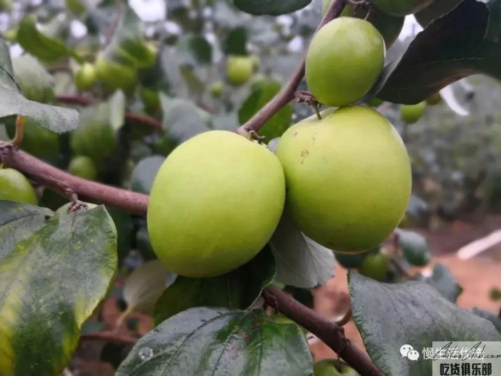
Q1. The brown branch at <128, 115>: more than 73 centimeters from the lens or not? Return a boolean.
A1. false

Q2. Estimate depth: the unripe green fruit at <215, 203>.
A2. 21.8 centimeters

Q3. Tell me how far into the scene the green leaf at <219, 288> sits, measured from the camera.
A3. 25.4 centimeters

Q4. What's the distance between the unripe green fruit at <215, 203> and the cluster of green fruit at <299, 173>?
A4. 3.2 centimeters

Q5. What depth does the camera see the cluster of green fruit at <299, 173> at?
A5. 23.3 centimeters

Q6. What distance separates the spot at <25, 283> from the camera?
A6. 21.7 centimeters

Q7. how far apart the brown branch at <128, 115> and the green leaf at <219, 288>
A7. 25.2 centimeters

